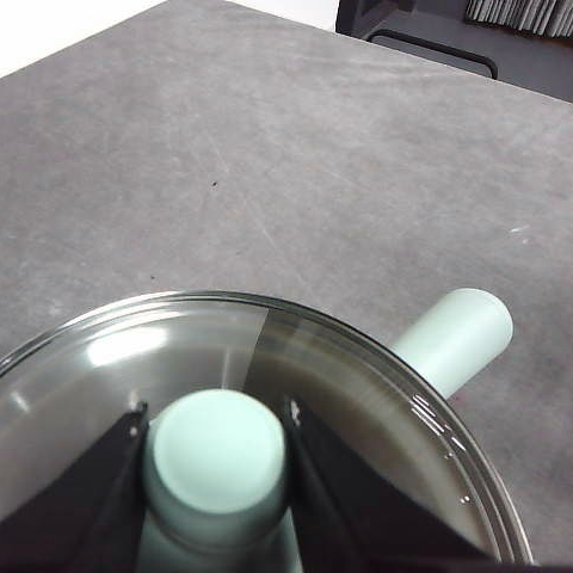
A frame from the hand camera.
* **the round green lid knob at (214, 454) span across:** 2.6 cm
